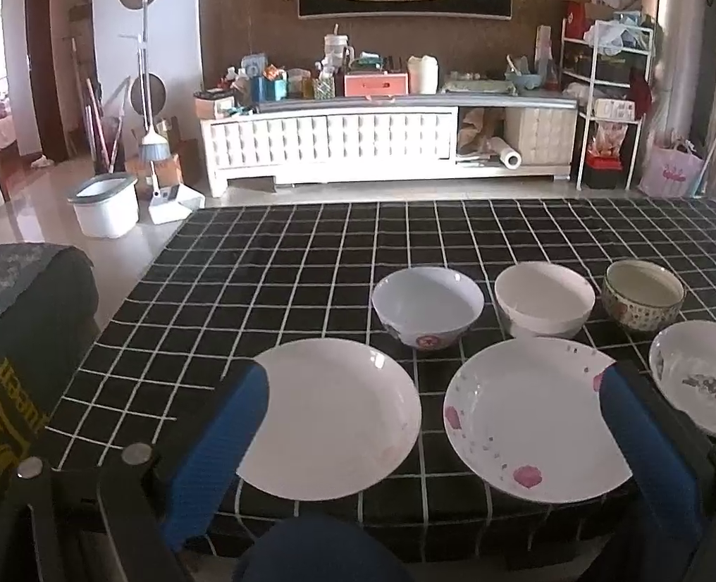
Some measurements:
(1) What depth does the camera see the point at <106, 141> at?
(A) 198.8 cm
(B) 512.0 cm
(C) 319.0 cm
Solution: A
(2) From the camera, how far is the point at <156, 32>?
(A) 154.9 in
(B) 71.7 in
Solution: B
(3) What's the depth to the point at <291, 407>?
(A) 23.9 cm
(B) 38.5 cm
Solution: B
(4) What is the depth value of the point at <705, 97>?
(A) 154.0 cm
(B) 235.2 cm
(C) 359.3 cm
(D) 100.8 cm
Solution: A
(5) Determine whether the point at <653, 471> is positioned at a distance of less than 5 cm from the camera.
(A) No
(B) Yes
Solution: A
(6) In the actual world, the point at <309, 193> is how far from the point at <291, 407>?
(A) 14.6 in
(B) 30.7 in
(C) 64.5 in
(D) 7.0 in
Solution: C
